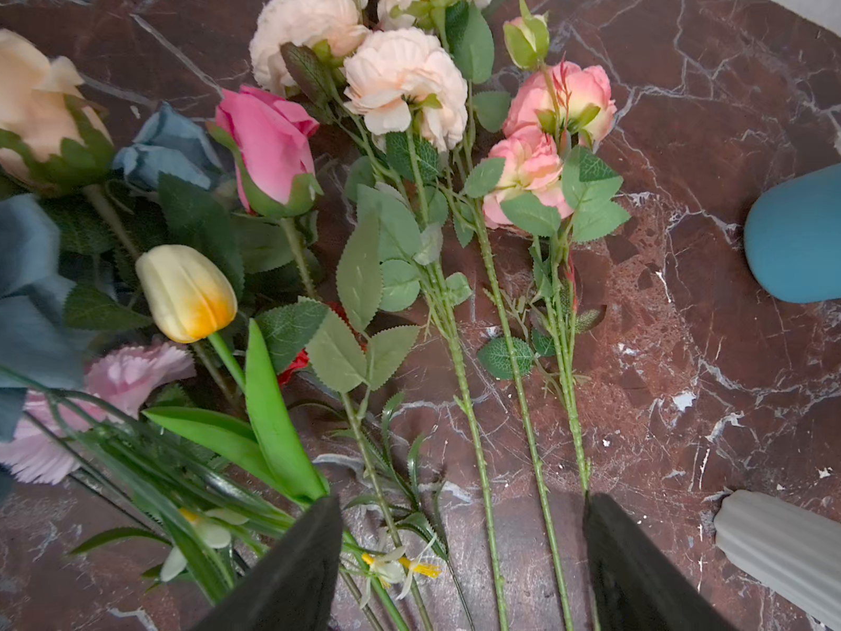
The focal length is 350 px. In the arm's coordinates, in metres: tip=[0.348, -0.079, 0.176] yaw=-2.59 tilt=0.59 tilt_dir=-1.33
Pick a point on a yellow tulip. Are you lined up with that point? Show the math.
Yellow tulip: at (186, 287)
Spot straight below the gripper: (417, 410)
Offset right in the image ≈ -0.113 m
Offset up in the image ≈ 0.068 m
Image right, in the arm's axes = (cos(yaw), sin(yaw)) = (cos(-2.59), sin(-2.59)) = (-0.852, -0.524)
Image up, in the arm's axes = (-sin(yaw), cos(yaw)) = (0.524, -0.852)
Move = offset right · image right + offset up · image up = -0.113 · (-0.852, -0.524) + 0.068 · (0.524, -0.852) = (0.132, 0.001) m
New position = tip + move = (0.348, -0.079) + (0.132, 0.001) = (0.480, -0.078) m
Distance to move = √(0.132² + 0.001²) = 0.132 m
Lined up (within 0.02 m)? 0.132 ≥ 0.02, so no
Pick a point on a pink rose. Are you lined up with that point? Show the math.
Pink rose: at (270, 128)
Spot straight below the gripper: (417, 410)
Offset right in the image ≈ -0.078 m
Offset up in the image ≈ 0.141 m
Image right, in the arm's axes = (cos(yaw), sin(yaw)) = (cos(-2.59), sin(-2.59)) = (-0.852, -0.524)
Image up, in the arm's axes = (-sin(yaw), cos(yaw)) = (0.524, -0.852)
Move = offset right · image right + offset up · image up = -0.078 · (-0.852, -0.524) + 0.141 · (0.524, -0.852) = (0.140, -0.079) m
New position = tip + move = (0.348, -0.079) + (0.140, -0.079) = (0.488, -0.158) m
Distance to move = √(0.140² + (-0.079)²) = 0.161 m
Lined up (within 0.02 m)? 0.161 ≥ 0.02, so no
